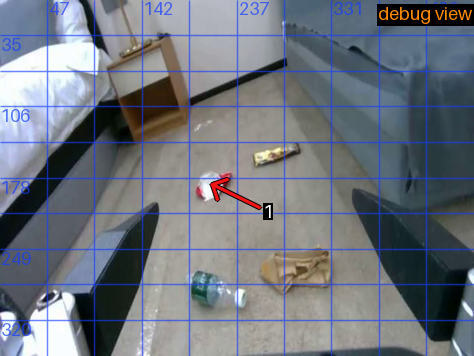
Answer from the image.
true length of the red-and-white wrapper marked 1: 122 mm.
